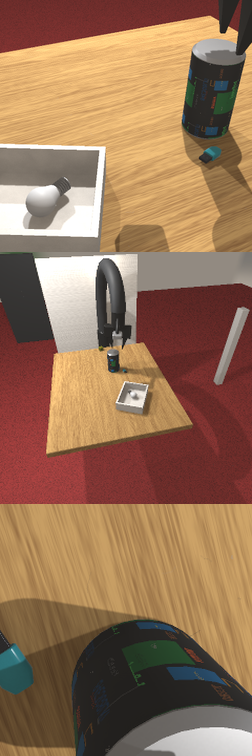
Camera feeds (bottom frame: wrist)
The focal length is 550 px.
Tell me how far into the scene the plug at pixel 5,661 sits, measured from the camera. 9.6 inches
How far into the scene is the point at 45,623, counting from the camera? 9.9 inches
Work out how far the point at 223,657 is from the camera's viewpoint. 10.5 inches
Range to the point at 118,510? 9.7 inches
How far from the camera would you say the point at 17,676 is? 9.7 inches
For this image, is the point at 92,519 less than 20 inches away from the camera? yes
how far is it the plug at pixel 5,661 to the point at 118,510 3.3 inches
